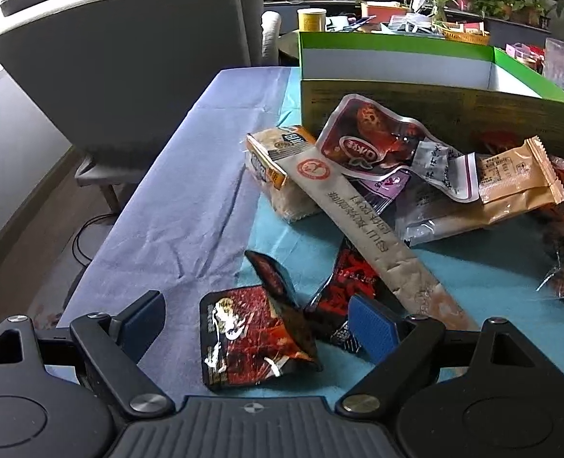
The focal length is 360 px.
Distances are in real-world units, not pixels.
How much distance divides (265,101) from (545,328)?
1.141ft

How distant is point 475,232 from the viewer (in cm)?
21.7

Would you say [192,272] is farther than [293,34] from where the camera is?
No

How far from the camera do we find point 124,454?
4.5cm

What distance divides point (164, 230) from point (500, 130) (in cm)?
27.7

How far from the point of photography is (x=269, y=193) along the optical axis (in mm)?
239

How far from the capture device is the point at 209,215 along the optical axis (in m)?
0.240

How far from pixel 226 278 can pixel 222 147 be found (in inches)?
6.07

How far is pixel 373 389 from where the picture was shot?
68 mm

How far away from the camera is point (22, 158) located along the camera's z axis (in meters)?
1.000

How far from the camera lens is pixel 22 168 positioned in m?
1.012

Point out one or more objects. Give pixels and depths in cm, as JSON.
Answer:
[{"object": "red-black packet", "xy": [249, 338], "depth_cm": 16.2}]

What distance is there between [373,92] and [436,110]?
5.4 cm

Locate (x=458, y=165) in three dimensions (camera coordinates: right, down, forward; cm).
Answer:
(11.1, -3.8, 20.5)

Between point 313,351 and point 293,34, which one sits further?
point 293,34

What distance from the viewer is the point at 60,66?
601mm

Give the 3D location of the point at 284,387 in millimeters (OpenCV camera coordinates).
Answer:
(2, 69, 148)
